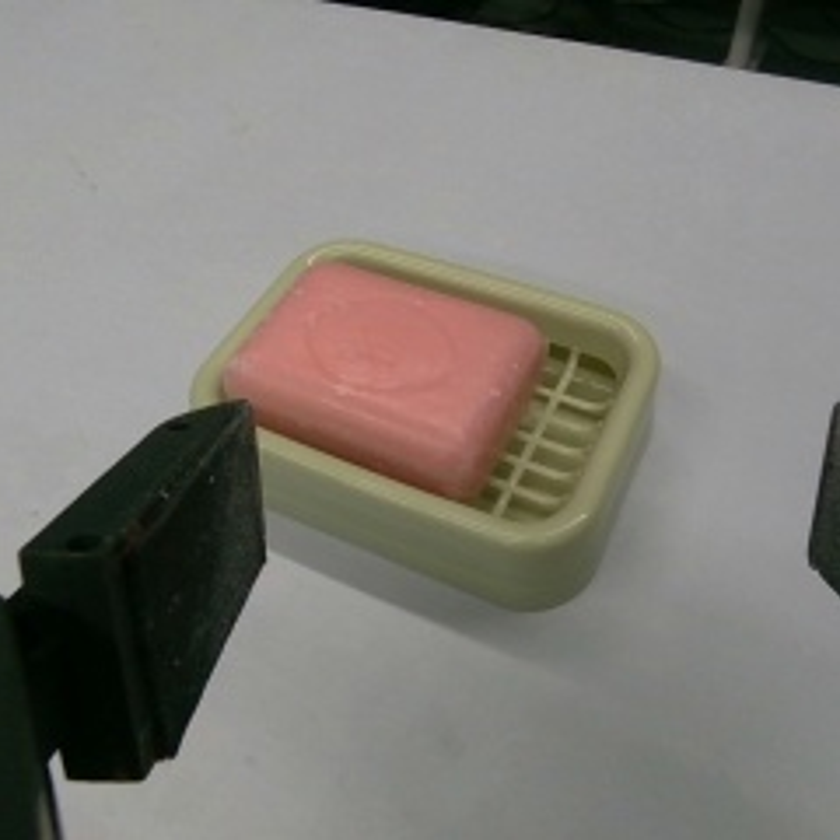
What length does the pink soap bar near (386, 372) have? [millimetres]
75 mm
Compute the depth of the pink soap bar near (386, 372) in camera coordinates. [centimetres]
20.1 cm
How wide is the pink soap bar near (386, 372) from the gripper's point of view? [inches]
2.1 in
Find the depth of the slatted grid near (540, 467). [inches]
8.4 in
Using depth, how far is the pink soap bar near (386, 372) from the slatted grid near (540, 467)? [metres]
0.050 m
